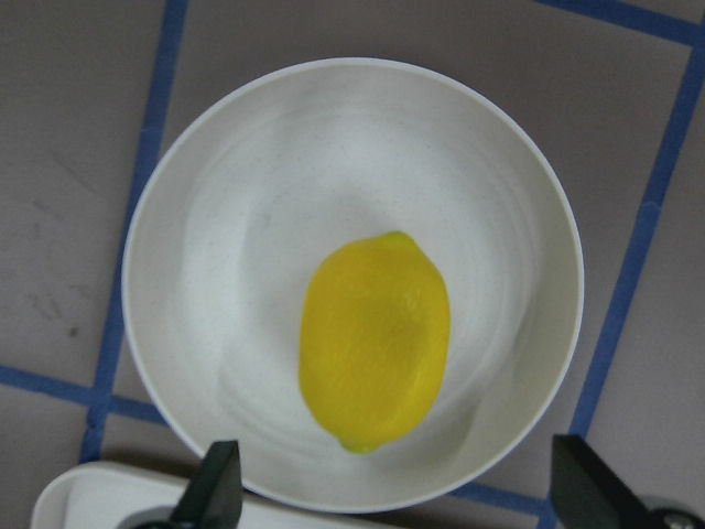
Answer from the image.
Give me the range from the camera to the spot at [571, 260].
0.220m
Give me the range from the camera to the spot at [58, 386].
0.254m
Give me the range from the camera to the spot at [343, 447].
0.252m
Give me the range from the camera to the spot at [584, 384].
0.251m
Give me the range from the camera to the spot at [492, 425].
0.239m
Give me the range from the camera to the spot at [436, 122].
0.224m
